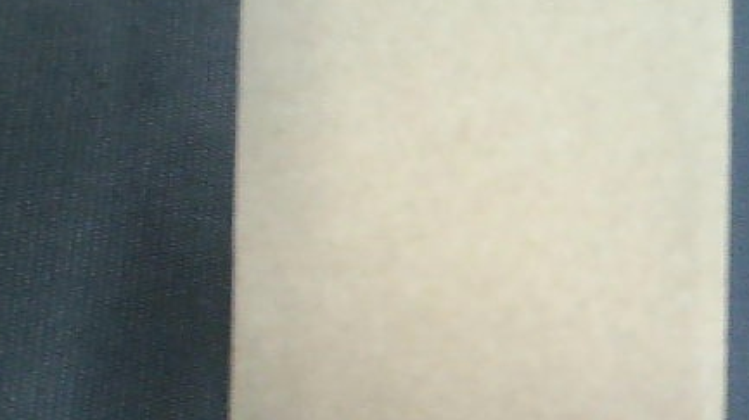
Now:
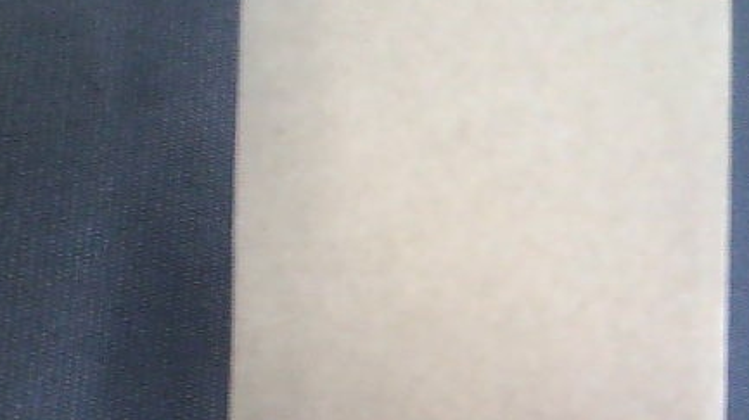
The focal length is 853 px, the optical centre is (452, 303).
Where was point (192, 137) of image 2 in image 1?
[194, 134]
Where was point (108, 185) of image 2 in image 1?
[108, 181]
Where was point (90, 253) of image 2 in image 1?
[89, 247]
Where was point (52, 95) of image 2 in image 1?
[55, 90]
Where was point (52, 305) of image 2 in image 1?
[50, 298]
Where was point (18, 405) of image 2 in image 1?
[13, 398]
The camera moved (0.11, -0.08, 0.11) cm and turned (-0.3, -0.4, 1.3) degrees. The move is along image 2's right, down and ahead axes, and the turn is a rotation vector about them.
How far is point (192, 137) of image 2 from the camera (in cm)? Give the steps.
Match in image 1: (194, 134)
Lens distortion: small
Without the rotation = (194, 134) rotated by (0.3, 0.4, -1.3) degrees = (196, 136)
Disparity in x = 196 - 192 = 4 px, too small to triangulate
Estimated depth: about 25.8 cm
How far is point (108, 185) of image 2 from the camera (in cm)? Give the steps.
Match in image 1: (108, 181)
Lens distortion: small
Without the rotation = (108, 181) rotated by (0.3, 0.4, -1.3) degrees = (112, 185)
Disparity in x = 112 - 108 = 4 px, too small to triangulate
Estimated depth: about 25.0 cm
